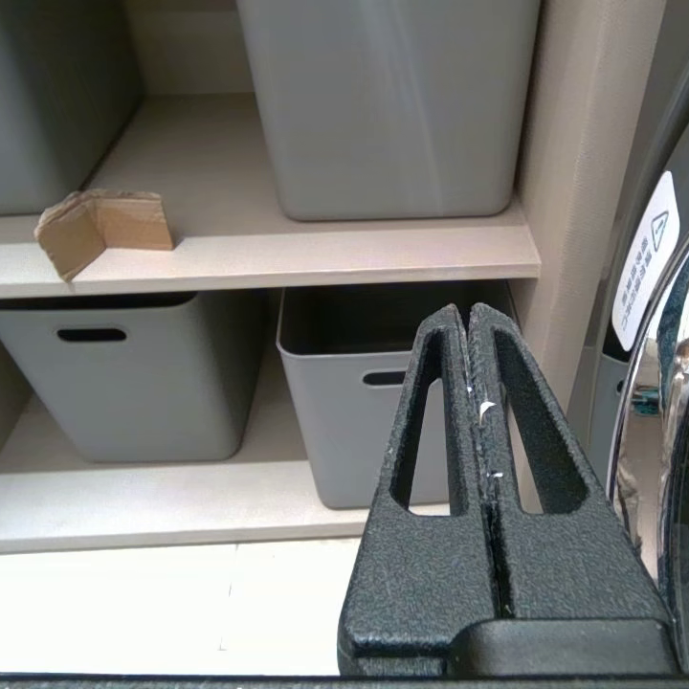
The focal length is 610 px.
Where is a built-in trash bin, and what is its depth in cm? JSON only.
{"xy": [138, 362], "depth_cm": 72.0}
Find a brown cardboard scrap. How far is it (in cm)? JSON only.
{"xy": [103, 218], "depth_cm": 54.6}
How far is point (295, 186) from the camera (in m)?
0.563
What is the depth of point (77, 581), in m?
0.774
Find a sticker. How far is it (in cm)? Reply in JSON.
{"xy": [656, 235], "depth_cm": 29.0}
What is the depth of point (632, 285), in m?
0.317
